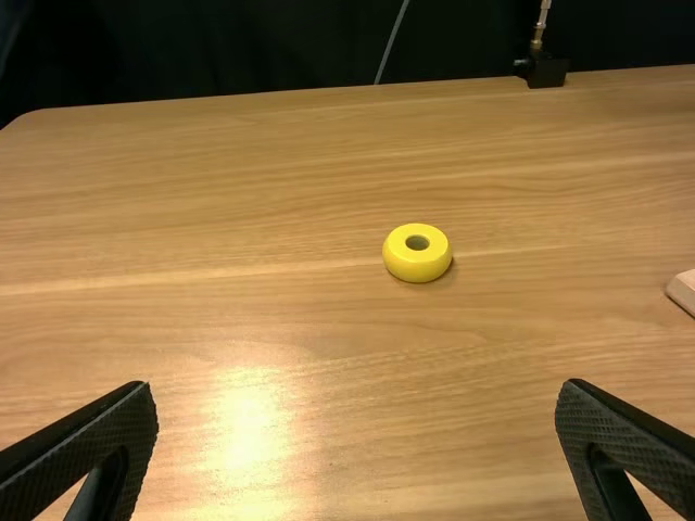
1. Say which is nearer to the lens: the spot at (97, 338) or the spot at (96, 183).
Of the two, the spot at (97, 338) and the spot at (96, 183), the one nearest the camera is the spot at (97, 338).
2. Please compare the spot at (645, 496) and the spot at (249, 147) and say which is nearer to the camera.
Between the spot at (645, 496) and the spot at (249, 147), the one more in the foreground is the spot at (645, 496).
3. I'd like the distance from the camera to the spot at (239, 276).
From the viewpoint of this photo, the spot at (239, 276) is 30.8 centimeters away.
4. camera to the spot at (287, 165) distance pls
The camera depth at the spot at (287, 165) is 42.3 centimeters.
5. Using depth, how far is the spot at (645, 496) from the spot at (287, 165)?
The 3D distance between the spot at (645, 496) and the spot at (287, 165) comes to 40.0 centimeters.
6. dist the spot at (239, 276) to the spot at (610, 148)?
The distance of the spot at (239, 276) from the spot at (610, 148) is about 38.2 centimeters.
